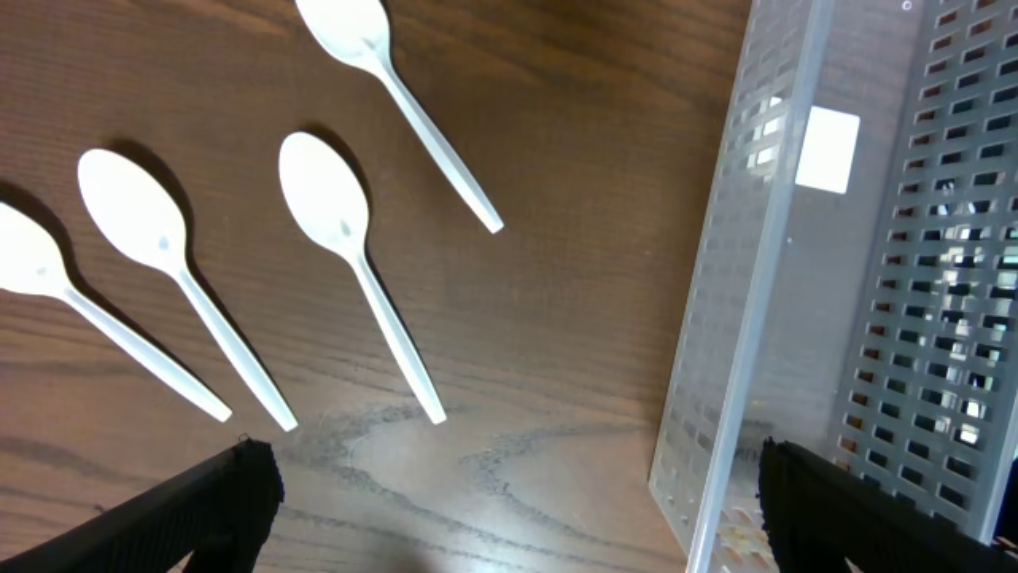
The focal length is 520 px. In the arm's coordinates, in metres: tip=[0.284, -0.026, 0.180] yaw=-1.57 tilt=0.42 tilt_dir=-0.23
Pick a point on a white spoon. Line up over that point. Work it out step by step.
White spoon: pixel (34, 272)
Going straight down, the gripper lands at: (473, 332)
Offset right in the image ≈ -0.220 m
Offset up in the image ≈ 0.031 m
Image right, in the arm's axes = (cos(yaw), sin(yaw)) = (cos(-1.57), sin(-1.57)) = (0.001, -1.000)
Image up, in the arm's axes = (-sin(yaw), cos(yaw)) = (1.000, 0.001)
Move = offset right * image right + offset up * image up = -0.220 * (0.001, -1.000) + 0.031 * (1.000, 0.001) = (0.031, 0.220) m
New position = tip + move = (0.284, -0.026) + (0.031, 0.220) = (0.315, 0.194) m
Distance to move = sqrt(0.031^2 + 0.220^2) = 0.222 m
Lined up already (within 0.02 m)? 0.222 >= 0.02, so no
